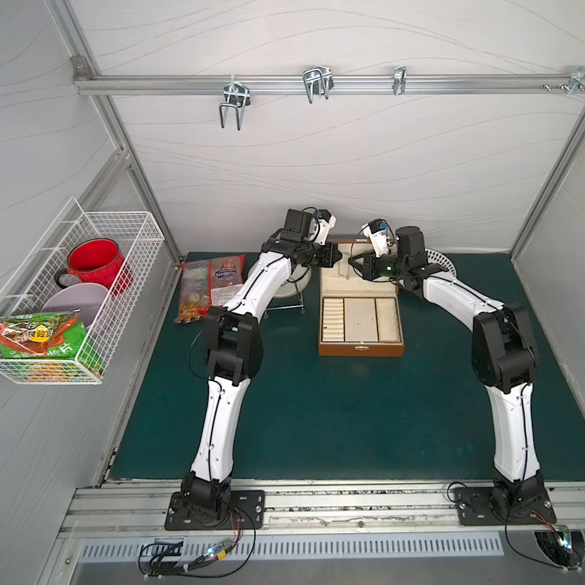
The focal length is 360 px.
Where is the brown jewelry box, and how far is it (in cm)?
(360, 317), 99.9 cm
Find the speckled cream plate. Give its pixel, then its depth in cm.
(298, 278), 90.4 cm
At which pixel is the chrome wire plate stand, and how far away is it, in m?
(301, 306), 1.068 m
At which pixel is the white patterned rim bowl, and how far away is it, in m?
(433, 257), 1.201 m
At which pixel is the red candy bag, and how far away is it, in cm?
(205, 284), 109.5 cm
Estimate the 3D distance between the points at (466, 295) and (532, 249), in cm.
69.8
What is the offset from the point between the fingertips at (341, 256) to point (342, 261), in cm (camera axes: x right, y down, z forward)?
0.3, 1.3, 0.8
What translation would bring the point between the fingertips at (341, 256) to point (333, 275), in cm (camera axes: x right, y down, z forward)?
-2.4, 5.2, 4.2
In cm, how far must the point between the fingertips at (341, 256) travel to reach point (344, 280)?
8.4
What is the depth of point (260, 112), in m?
0.885
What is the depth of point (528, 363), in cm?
59.8
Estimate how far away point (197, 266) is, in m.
1.130
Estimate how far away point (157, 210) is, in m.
1.090
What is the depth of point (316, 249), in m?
0.882
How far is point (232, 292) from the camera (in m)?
1.080
